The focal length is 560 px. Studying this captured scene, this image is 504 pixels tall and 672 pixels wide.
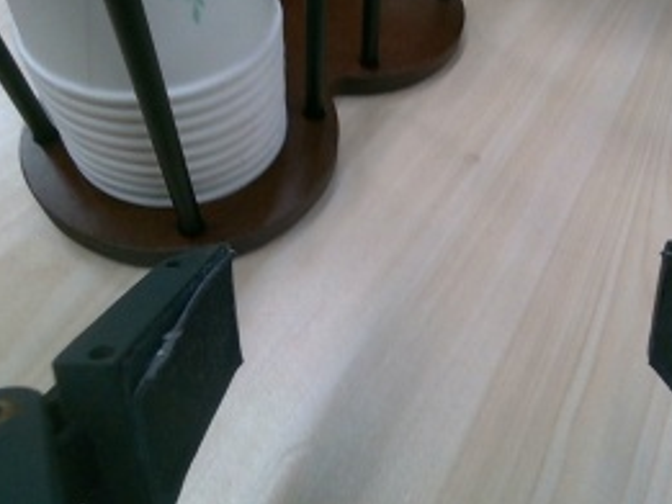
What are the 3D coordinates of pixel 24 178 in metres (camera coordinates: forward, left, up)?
(0.203, 0.107, 0.026)

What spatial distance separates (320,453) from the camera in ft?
0.505

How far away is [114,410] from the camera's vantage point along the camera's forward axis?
67mm

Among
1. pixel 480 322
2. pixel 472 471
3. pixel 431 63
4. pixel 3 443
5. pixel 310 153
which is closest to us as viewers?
pixel 3 443

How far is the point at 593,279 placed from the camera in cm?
18.6

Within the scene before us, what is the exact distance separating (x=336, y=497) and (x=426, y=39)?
184 millimetres

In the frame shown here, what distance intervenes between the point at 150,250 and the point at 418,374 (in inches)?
3.50

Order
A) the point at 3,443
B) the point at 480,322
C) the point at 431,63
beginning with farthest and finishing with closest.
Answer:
the point at 431,63 → the point at 480,322 → the point at 3,443

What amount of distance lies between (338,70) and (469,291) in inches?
4.11

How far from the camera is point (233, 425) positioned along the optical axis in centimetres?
15.8

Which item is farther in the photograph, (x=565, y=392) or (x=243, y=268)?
(x=243, y=268)

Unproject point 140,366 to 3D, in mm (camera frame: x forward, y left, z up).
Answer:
(70, 23, -14)

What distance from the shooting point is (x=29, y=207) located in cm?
19.6

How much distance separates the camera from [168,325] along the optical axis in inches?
3.04

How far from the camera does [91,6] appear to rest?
0.127m

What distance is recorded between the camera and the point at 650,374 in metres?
0.167

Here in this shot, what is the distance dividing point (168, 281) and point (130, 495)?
29 mm

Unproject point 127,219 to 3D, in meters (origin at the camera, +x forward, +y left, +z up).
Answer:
(0.180, 0.064, 0.010)

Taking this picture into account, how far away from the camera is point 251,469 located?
0.498 ft

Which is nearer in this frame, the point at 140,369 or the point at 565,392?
the point at 140,369

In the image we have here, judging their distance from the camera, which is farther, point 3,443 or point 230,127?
point 230,127

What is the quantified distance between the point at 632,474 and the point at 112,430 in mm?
144

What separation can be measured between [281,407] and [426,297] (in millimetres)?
57
